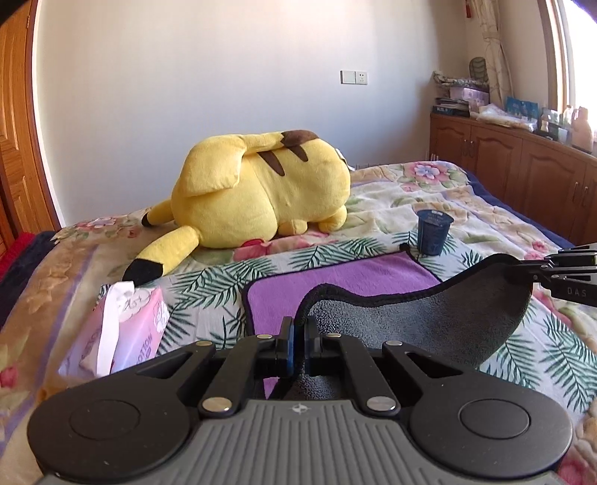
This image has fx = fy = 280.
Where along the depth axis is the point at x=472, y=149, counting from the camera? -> 1.30 m
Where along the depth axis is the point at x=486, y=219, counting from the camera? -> 0.62 m
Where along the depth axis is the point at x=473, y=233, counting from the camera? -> 0.55 m
